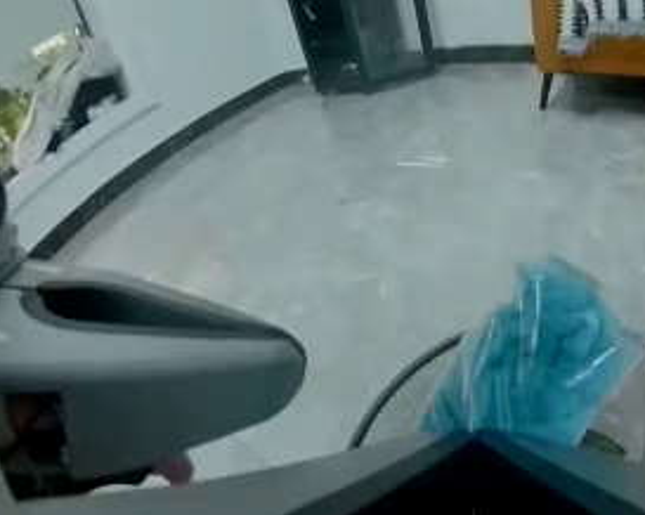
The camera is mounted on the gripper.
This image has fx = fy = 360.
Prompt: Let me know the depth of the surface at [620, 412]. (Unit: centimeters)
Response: ~31.0cm

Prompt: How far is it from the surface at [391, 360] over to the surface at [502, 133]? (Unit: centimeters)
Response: ~77.1cm

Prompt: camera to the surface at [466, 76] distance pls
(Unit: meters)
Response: ~1.425m

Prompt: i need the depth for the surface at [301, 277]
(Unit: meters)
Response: ~0.792m

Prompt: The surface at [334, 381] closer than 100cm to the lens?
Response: Yes

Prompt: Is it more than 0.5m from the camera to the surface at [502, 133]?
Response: Yes

